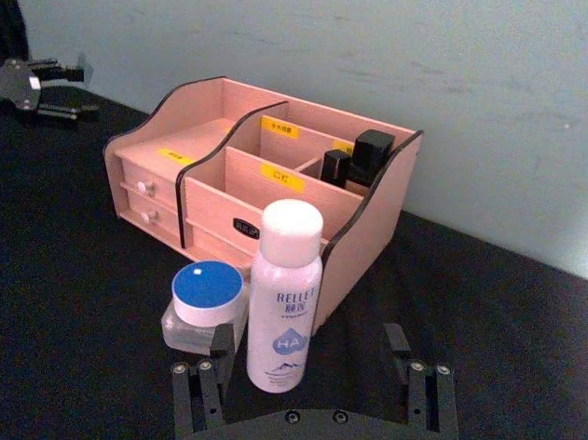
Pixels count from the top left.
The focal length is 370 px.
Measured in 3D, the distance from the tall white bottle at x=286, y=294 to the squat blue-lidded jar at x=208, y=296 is 0.083 m.
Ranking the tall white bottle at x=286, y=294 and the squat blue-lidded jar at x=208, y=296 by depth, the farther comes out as the squat blue-lidded jar.
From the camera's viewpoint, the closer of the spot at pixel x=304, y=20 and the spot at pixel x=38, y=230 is the spot at pixel x=38, y=230.
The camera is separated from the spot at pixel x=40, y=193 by 0.460 m.
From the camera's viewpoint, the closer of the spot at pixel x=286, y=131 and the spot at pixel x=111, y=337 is the spot at pixel x=111, y=337.
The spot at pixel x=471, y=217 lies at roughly 0.478 m from the camera.
